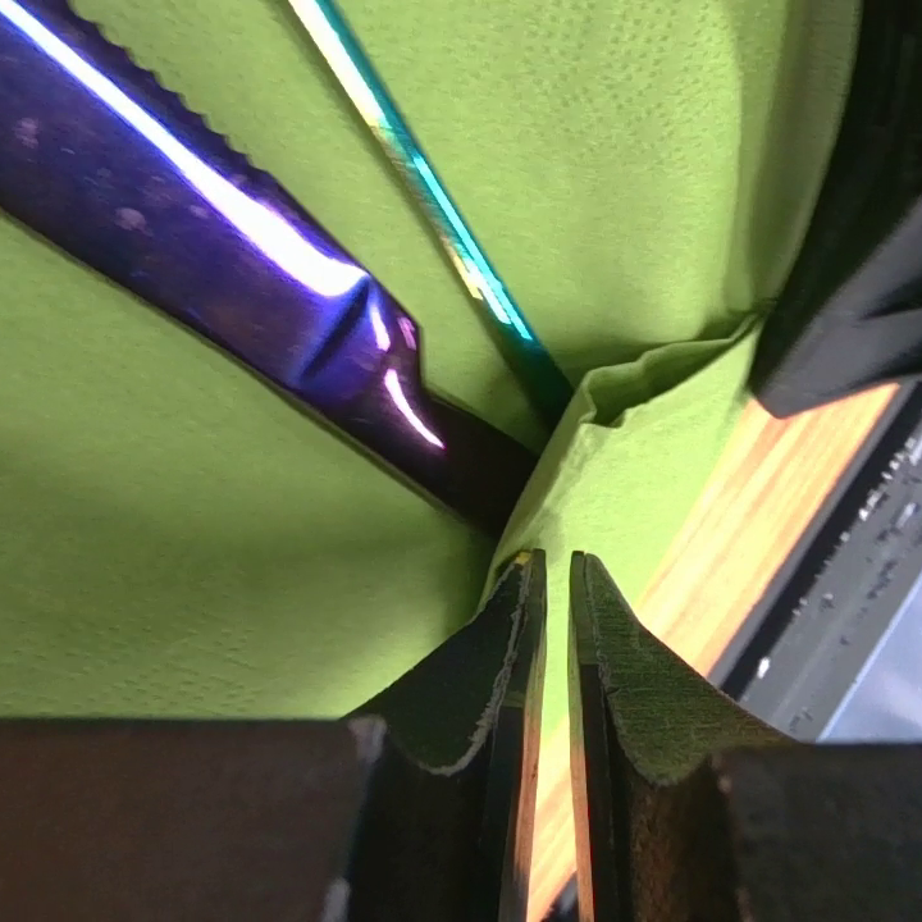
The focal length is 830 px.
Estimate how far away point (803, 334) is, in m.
0.174
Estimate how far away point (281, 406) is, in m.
0.111
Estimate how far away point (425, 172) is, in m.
0.111
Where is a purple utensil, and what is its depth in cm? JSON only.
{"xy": [173, 192], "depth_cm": 8.9}
